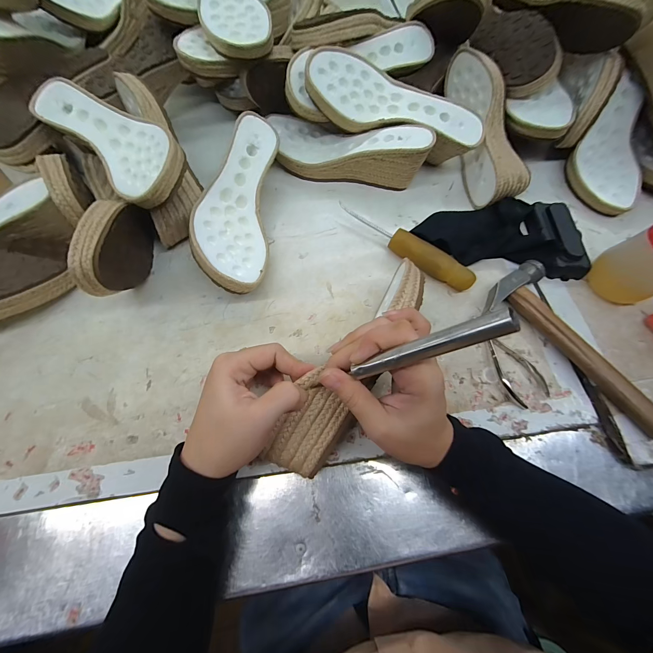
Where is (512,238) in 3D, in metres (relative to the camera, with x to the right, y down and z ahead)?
(0.222, -0.105, 0.351)

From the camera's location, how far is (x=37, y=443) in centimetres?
26.8

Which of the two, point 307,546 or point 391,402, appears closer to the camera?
point 391,402

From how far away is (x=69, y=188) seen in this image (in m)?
0.288

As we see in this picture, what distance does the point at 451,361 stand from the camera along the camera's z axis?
0.308 m

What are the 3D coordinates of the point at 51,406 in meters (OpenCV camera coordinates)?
(-0.264, 0.077, 0.283)

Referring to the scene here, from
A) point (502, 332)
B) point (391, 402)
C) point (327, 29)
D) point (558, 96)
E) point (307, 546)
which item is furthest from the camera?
point (558, 96)

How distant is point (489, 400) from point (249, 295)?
0.275 meters

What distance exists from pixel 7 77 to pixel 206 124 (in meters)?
0.228

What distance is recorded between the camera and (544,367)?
310 mm

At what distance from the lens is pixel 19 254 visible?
31.6 centimetres

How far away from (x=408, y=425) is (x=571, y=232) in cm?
34.9

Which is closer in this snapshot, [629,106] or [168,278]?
[168,278]

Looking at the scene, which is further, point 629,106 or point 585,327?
point 629,106

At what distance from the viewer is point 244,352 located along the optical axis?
22.1 centimetres

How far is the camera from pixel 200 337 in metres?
0.312

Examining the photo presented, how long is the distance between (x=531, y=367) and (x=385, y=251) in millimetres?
201

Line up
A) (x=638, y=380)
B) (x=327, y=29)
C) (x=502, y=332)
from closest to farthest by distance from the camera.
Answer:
(x=502, y=332)
(x=638, y=380)
(x=327, y=29)

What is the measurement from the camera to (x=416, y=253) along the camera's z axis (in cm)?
33.7

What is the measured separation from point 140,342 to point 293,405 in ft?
0.672

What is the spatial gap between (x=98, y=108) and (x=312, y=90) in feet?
0.784

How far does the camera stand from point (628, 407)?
0.280 m

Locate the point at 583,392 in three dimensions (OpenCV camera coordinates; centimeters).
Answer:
(26.3, 6.8, 30.1)
